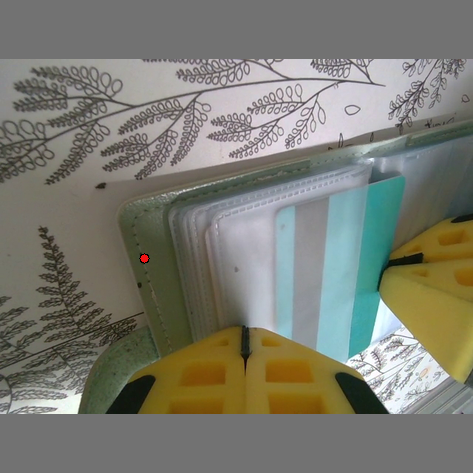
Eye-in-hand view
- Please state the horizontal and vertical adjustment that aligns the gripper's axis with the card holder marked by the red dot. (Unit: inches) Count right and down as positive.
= -1.1, -1.3
